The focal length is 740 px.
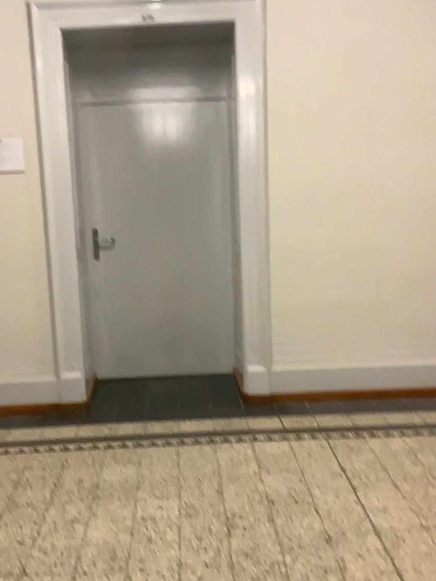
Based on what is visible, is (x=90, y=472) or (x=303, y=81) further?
(x=303, y=81)

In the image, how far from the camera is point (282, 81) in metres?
4.48

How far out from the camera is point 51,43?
4337 millimetres

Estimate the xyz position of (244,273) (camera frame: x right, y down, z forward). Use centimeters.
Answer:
(16, -11, 463)

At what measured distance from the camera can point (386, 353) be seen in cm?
478

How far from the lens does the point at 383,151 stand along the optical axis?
15.0 ft

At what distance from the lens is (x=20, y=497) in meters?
3.55

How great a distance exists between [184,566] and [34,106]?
2813 mm

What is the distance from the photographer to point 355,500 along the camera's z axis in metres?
3.40

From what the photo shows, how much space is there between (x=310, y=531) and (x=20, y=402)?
226 centimetres

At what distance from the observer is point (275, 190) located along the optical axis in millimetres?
4583

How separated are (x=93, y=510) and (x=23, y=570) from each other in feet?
1.76

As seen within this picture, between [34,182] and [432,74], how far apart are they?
98.0 inches

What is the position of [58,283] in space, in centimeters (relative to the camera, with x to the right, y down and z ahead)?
(-99, -4, 458)

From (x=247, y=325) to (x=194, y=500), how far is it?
1.47 m

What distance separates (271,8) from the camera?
4414 mm

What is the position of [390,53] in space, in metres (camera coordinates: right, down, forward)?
(1.03, -1.42, 4.48)

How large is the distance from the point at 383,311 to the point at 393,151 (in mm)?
995

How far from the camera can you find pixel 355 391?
4789mm
